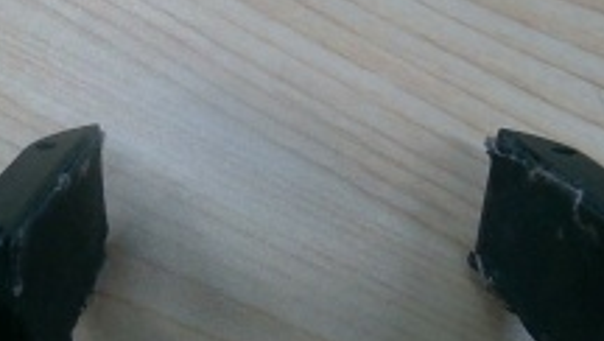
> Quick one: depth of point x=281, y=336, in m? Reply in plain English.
In camera coordinates, point x=281, y=336 has a depth of 0.103 metres.
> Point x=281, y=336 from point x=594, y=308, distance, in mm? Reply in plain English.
Measured in 3D, the distance from point x=281, y=336 to point x=594, y=308 is 48 millimetres.
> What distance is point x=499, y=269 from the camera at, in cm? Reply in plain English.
Point x=499, y=269 is at a depth of 9.6 centimetres.
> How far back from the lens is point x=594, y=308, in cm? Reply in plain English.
Looking through the camera, point x=594, y=308 is about 7.4 centimetres away.
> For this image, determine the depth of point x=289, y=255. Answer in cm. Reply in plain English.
The z-distance from the camera to point x=289, y=255 is 10.9 centimetres.
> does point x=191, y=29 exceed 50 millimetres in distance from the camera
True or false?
true
